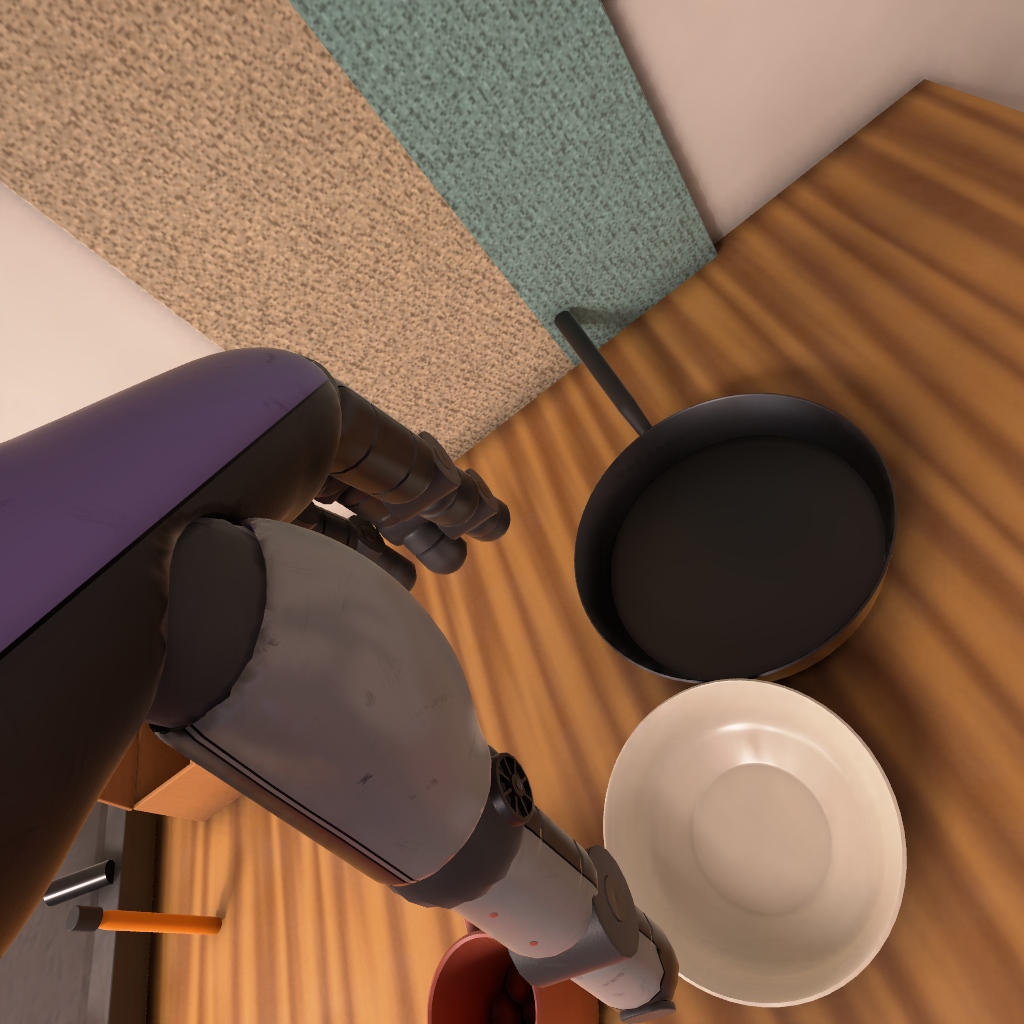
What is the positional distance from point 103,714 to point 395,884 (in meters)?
0.084

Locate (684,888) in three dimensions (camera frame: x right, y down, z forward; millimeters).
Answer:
(120, 261, 477)

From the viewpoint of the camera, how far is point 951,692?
0.457 meters

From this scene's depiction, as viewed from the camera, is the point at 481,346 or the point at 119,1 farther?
the point at 481,346

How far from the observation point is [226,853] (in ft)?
2.491

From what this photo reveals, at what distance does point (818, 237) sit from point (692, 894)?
624 mm

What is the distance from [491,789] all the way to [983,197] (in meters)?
0.723

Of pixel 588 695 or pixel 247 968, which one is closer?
pixel 588 695

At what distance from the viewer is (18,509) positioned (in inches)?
3.83

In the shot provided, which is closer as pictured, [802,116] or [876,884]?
[876,884]

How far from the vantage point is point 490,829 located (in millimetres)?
156

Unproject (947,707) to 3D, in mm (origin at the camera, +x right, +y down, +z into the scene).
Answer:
(288, 129, 454)

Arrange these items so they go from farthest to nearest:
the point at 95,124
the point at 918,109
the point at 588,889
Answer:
the point at 918,109, the point at 95,124, the point at 588,889

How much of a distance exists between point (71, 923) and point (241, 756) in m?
0.672

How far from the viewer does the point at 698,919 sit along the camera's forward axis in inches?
18.16

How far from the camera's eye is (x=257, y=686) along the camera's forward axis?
120mm

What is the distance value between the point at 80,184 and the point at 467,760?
60.9 centimetres

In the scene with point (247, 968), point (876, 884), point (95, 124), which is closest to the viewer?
point (876, 884)

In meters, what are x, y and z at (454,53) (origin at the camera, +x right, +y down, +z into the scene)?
(-0.047, -0.378, 0.567)

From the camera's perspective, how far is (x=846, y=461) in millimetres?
569

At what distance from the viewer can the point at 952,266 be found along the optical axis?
1.991ft

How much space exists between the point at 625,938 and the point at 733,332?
63.4 centimetres

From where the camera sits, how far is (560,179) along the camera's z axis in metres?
0.664
